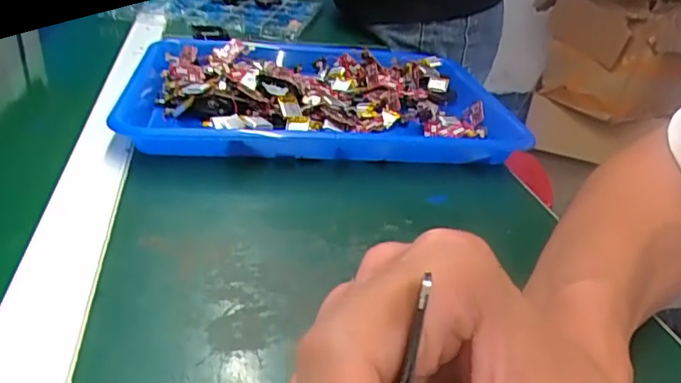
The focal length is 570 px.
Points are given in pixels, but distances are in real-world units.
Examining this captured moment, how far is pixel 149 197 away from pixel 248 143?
81 mm

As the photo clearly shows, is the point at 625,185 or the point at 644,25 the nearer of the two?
the point at 625,185

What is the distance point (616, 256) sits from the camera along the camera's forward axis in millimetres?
255

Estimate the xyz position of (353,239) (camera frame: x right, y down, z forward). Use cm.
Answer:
(0.8, 3.0, 35.2)

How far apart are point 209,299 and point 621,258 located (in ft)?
0.654

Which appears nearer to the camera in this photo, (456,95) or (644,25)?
(456,95)

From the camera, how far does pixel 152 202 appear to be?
0.370 m

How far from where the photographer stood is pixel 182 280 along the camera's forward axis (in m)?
0.304

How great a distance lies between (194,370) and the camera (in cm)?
25.1

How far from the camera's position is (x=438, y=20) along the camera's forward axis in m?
0.734

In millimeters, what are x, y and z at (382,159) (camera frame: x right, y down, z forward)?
(34, -25, 450)

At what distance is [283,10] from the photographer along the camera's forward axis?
2.873 ft

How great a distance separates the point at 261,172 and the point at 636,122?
6.158ft

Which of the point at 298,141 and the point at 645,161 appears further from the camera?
the point at 298,141

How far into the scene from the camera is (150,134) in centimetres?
40.1

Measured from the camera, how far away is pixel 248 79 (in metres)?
0.515

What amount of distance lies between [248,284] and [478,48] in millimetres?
592

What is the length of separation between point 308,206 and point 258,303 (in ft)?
0.371

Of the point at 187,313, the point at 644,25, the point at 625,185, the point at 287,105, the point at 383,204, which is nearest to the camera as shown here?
the point at 187,313

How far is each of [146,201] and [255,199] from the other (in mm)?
71

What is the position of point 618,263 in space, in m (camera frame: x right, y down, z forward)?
(0.122, 0.032, 0.250)

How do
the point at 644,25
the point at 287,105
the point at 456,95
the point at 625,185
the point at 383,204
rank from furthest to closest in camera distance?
the point at 644,25 → the point at 456,95 → the point at 287,105 → the point at 383,204 → the point at 625,185

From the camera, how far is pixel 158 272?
306 mm
